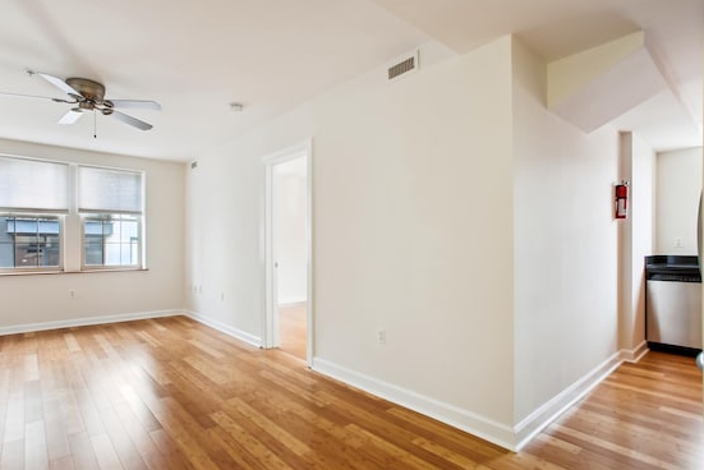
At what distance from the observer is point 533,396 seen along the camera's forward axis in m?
2.49

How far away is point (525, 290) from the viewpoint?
2.42 metres

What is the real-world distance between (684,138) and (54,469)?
253 inches

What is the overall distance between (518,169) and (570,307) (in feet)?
4.36

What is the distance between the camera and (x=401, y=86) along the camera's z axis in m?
2.91

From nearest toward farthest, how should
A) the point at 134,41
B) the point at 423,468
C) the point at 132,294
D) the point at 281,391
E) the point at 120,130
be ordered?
the point at 423,468 → the point at 134,41 → the point at 281,391 → the point at 120,130 → the point at 132,294

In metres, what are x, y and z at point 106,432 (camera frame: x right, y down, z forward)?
(-1.64, 1.32, 2.38)

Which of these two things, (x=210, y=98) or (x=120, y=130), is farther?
(x=120, y=130)

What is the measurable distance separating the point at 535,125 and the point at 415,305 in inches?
58.7

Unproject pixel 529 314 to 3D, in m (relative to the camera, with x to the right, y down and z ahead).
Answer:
(1.15, 0.52, 2.46)

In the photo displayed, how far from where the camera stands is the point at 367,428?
8.15ft

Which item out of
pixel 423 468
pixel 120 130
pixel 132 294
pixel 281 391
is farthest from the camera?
pixel 132 294

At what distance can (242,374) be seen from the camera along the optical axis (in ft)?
11.4

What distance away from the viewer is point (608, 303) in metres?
3.72

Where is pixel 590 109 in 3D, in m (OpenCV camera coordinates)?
(1.77, -0.93, 2.87)

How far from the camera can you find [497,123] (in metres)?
2.39

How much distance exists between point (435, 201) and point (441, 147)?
0.38 meters

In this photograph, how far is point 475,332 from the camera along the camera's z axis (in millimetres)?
2470

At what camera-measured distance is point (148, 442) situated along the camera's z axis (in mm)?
2256

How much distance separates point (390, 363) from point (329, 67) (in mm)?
2436

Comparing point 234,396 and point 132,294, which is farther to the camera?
point 132,294

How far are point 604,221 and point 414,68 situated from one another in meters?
2.36
